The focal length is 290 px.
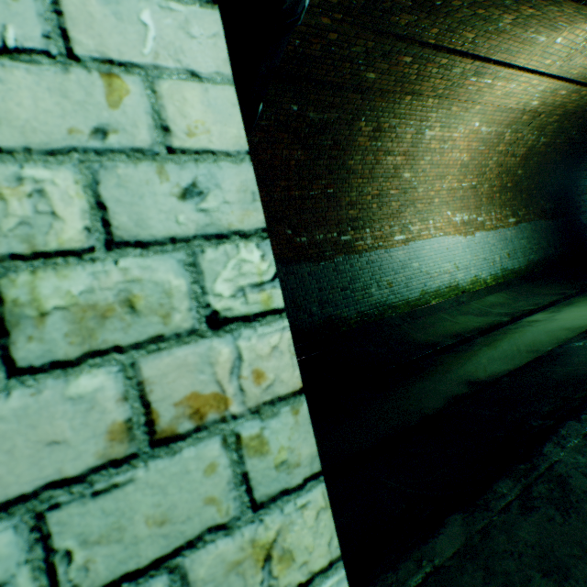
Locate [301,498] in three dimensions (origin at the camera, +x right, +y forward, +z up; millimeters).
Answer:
(8, 312, -218)

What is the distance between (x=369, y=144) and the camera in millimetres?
6152

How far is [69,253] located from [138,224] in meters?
0.06

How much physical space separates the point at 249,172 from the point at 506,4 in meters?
5.38

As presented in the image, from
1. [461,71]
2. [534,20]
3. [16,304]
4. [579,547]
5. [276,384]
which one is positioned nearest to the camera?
[16,304]

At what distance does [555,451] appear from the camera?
4.64 ft

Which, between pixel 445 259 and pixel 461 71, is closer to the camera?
pixel 461 71

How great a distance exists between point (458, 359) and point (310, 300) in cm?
281

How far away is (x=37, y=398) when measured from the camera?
234mm

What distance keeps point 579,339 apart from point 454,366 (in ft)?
5.07

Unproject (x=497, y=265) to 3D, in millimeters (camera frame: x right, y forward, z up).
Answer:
(6149, 8844, 843)

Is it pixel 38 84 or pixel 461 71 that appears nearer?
pixel 38 84

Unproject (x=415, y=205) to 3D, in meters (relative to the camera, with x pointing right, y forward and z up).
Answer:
(3.15, 7.55, 2.25)

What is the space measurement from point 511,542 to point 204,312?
4.59 feet

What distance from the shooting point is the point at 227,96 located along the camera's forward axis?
339mm

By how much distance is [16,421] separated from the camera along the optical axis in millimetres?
227

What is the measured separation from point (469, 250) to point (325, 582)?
9.60m

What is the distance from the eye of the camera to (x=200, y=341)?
29cm

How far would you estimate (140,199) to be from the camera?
11.2 inches

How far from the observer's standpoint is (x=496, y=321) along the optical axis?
629cm

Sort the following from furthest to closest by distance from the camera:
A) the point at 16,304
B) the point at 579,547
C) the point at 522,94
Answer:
the point at 522,94 → the point at 579,547 → the point at 16,304

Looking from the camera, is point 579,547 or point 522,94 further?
point 522,94

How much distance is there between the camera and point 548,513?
110cm
